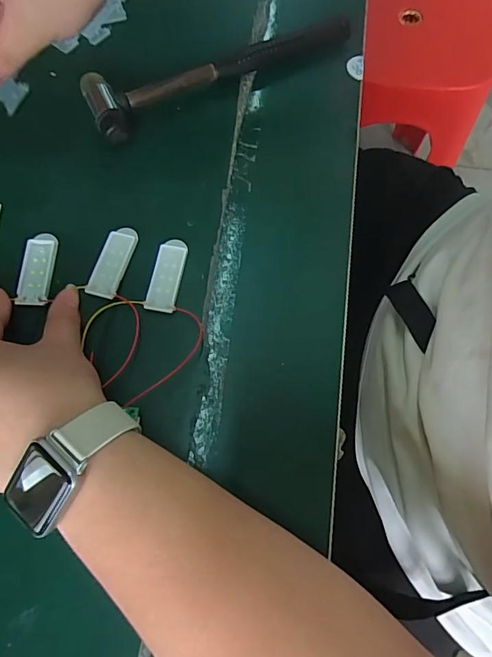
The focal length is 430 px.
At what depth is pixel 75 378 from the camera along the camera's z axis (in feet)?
0.76

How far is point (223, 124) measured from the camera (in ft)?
1.21

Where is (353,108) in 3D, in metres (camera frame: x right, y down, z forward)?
(0.093, -0.189, 0.369)

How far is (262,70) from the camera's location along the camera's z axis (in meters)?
0.37

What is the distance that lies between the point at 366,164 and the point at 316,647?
47.7cm

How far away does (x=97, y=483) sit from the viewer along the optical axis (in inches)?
7.85

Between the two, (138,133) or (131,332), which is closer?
(131,332)

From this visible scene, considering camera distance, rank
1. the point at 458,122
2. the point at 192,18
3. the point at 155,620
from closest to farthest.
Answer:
the point at 155,620, the point at 192,18, the point at 458,122

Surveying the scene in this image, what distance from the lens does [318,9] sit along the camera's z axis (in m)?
0.38

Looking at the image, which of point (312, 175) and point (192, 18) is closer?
point (312, 175)

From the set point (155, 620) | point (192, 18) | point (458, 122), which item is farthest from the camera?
point (458, 122)

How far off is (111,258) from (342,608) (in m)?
0.26

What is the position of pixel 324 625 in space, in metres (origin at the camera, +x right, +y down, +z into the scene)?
(0.035, 0.134, 0.194)

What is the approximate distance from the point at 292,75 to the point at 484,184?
1.10m

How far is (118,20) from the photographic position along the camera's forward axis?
39.1 cm

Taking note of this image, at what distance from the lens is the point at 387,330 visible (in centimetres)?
35.7

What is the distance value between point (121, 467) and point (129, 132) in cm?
26.7

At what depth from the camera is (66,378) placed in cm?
22.7

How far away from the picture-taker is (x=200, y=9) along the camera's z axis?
1.295 ft

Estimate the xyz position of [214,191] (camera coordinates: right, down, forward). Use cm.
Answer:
(-2.5, -10.8, 33.7)

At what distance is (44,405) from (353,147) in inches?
11.86

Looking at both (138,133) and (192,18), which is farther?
(192,18)

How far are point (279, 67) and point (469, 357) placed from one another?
0.945 ft
